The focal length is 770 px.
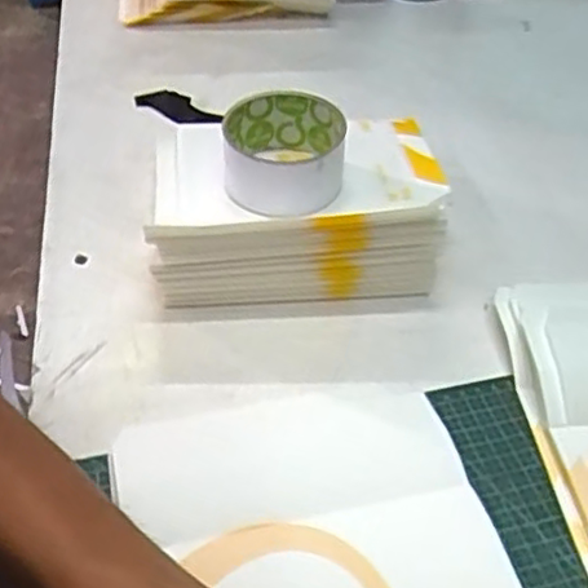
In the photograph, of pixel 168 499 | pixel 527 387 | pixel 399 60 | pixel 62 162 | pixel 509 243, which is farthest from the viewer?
pixel 399 60

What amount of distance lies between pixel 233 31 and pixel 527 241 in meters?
0.434

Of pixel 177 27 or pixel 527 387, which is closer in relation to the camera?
pixel 527 387

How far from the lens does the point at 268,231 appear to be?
0.454 metres

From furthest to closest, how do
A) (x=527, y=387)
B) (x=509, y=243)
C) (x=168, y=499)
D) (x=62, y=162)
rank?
(x=62, y=162) → (x=509, y=243) → (x=527, y=387) → (x=168, y=499)

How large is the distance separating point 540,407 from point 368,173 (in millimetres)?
205

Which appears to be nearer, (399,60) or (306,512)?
(306,512)

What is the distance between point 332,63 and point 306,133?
241 mm

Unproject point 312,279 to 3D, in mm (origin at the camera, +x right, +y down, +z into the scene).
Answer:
(11, -9, 488)

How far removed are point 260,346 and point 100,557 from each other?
0.668 ft

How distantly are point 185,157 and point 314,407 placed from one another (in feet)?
0.775

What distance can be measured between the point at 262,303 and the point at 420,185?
0.469 ft

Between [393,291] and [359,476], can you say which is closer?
[359,476]

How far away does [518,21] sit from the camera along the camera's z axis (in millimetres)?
854

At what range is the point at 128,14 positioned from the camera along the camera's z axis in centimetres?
83.1

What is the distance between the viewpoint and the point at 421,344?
486mm

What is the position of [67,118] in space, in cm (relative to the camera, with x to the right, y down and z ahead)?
(-20.2, -15.7, 67.2)

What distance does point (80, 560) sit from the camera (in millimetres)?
284

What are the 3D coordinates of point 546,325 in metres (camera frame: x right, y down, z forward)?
(0.148, 0.018, 0.463)

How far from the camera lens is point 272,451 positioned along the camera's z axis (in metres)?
0.412

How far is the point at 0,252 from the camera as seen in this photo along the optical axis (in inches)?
62.45

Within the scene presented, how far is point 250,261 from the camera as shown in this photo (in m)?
0.469

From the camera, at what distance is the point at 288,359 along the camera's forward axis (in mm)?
470
